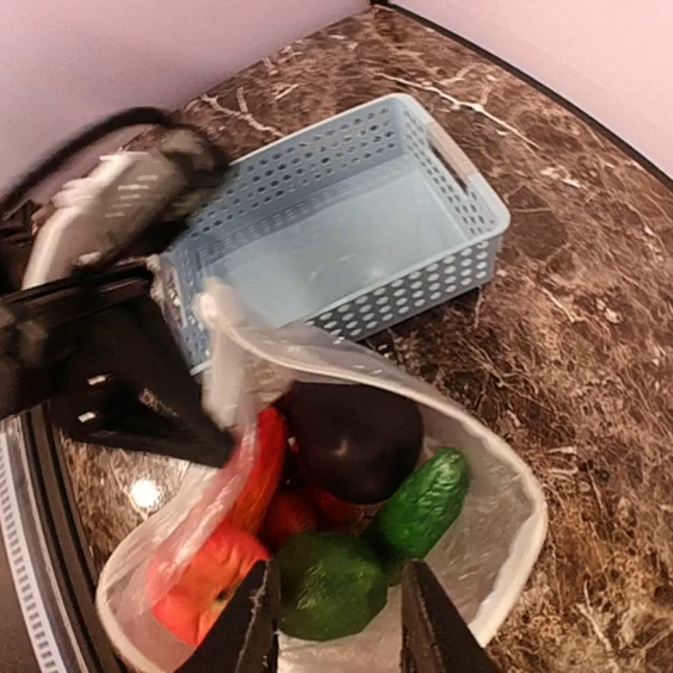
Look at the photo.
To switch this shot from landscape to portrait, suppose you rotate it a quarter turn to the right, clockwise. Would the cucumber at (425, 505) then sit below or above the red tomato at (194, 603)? Below
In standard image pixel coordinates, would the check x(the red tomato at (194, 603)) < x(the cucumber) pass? Yes
